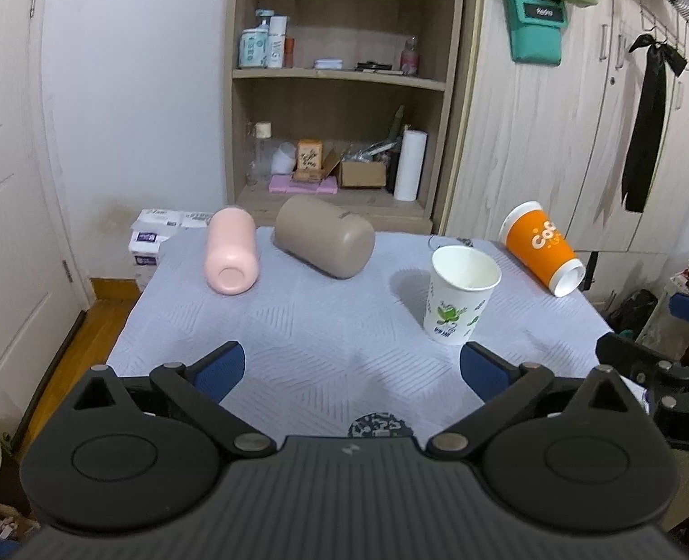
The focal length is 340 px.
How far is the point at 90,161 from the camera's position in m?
0.92

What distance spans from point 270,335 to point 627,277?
1.32 metres

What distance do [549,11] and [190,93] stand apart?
1013 mm

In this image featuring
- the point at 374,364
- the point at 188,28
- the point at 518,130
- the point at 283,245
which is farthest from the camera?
the point at 188,28

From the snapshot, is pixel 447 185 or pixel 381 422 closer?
pixel 381 422

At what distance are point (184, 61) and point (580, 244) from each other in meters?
1.34

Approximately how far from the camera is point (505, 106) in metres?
0.59

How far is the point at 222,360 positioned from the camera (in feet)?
0.40

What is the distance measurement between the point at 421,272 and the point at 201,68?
929mm

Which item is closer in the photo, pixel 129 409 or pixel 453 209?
pixel 129 409

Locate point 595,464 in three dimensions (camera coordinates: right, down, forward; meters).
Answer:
(0.048, 0.036, 0.044)

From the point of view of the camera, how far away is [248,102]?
76.1 centimetres

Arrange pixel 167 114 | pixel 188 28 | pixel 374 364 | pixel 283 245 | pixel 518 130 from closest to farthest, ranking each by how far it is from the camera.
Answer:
pixel 374 364 → pixel 283 245 → pixel 518 130 → pixel 188 28 → pixel 167 114

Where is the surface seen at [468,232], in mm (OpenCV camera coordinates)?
(302, -113, 775)

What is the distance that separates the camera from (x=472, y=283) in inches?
12.80

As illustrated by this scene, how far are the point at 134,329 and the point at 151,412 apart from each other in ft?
0.87

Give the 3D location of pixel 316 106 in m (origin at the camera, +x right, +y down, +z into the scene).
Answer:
(-0.082, -0.497, 0.878)

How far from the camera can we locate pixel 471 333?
12.77 inches

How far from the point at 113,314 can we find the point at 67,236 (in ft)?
1.32

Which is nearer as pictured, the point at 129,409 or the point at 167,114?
the point at 129,409

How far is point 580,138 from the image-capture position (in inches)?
24.80

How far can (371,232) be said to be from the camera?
0.38 metres

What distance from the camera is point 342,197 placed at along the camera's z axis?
0.83 meters
